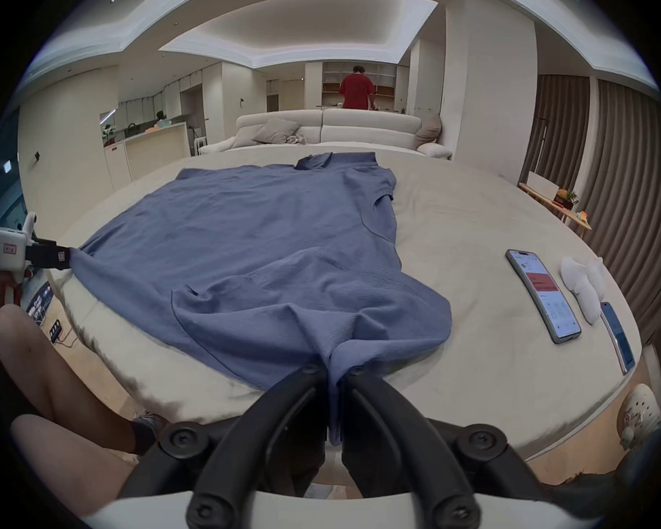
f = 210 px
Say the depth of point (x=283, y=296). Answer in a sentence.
Point (x=283, y=296) lies at roughly 0.149 m from the camera.
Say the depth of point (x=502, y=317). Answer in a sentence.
Point (x=502, y=317) lies at roughly 0.157 m from the camera.
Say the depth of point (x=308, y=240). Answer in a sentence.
Point (x=308, y=240) lies at roughly 0.237 m from the camera.
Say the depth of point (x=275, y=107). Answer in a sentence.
Point (x=275, y=107) lies at roughly 5.783 m from the camera.
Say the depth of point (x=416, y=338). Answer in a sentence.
Point (x=416, y=338) lies at roughly 0.122 m from the camera.
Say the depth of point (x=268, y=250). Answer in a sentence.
Point (x=268, y=250) lies at roughly 0.223 m from the camera.
